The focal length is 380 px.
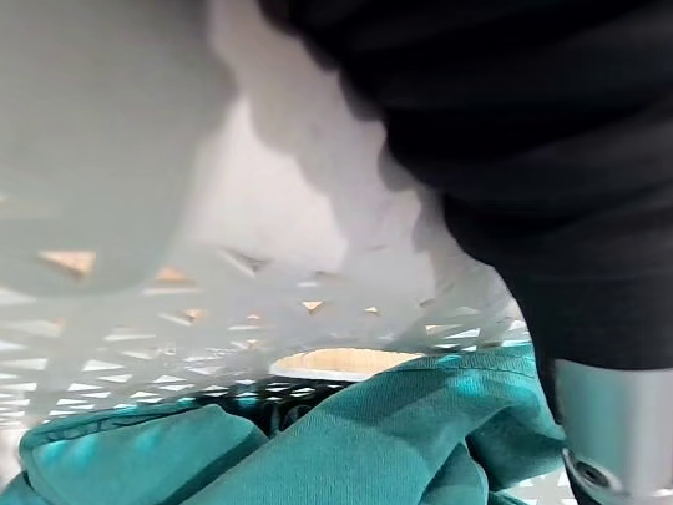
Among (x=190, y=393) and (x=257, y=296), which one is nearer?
(x=257, y=296)

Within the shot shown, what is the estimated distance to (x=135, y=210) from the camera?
0.066 meters

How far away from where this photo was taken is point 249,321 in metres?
0.113

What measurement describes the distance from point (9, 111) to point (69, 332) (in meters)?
0.072

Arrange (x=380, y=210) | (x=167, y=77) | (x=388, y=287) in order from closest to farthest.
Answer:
(x=167, y=77)
(x=380, y=210)
(x=388, y=287)

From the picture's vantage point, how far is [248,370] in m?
0.128

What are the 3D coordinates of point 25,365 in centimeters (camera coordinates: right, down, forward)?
(-9.8, 3.6, 11.4)

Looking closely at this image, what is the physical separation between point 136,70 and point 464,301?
9.9 cm

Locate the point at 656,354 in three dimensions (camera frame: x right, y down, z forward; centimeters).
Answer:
(6.7, 2.2, 8.0)

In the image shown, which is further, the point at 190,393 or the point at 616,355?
the point at 190,393

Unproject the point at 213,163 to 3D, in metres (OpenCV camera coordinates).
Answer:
(-0.020, -0.014, 0.061)

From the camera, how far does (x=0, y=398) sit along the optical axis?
0.134 m

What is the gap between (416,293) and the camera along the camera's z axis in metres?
0.111

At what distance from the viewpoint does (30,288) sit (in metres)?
0.079

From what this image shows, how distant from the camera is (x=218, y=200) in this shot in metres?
0.066

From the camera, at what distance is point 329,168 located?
0.227 ft

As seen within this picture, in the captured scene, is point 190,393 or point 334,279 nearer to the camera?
point 334,279

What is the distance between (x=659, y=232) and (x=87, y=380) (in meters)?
0.168

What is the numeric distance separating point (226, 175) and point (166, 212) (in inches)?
0.55

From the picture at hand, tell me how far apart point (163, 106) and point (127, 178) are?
0.015 meters

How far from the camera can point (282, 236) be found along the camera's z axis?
0.247 ft

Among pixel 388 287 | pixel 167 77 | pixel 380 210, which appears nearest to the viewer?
pixel 167 77

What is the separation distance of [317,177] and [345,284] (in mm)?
39
